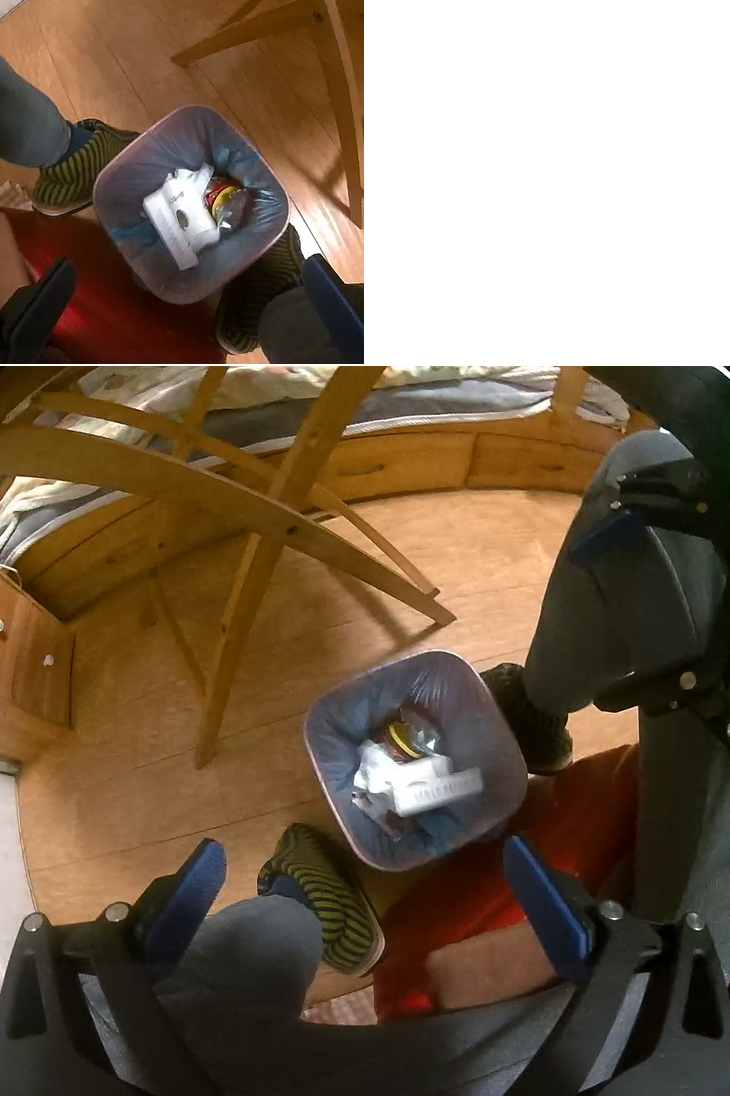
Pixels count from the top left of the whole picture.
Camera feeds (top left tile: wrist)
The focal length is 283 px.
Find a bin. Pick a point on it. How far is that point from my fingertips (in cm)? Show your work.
Where the fingertips would meet: pixel (187, 256), depth ≈ 12.9 cm
Bin: pixel (191, 202), depth ≈ 46.6 cm
Ahead = object depth − fingertip depth = 46.6 − 12.9 = 33.7 cm
Right of the fingertips ≈ 0.9 cm
Down from the fingertips ≈ 0.3 cm
Total distance = √(ahead² + right² + down²) = √(33.7² + 0.9² + 0.3²) = 33.7 cm
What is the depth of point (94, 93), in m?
0.777
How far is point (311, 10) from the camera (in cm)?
24.1
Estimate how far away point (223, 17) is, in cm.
77.5
